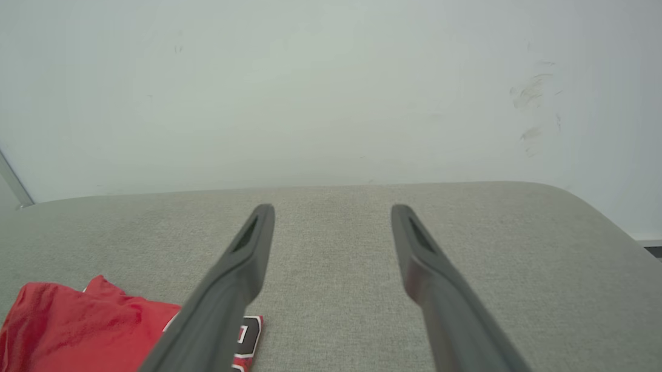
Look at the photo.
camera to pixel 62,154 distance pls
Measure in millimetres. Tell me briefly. Roughly 789 millimeters.
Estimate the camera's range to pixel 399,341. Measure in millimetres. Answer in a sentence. Pixel 399,341 sits about 250 millimeters away.
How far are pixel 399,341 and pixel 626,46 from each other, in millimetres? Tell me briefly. Looks like 711 millimeters.
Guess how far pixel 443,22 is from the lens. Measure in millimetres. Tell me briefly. 566 millimeters or so.
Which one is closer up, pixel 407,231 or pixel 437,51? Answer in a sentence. Pixel 407,231 is nearer.
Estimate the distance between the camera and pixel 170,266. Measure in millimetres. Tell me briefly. 356 millimeters or so.
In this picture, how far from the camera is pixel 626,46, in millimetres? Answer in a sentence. It's roughly 547 millimeters from the lens.
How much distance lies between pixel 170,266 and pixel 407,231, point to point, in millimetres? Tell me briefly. ~356 millimeters
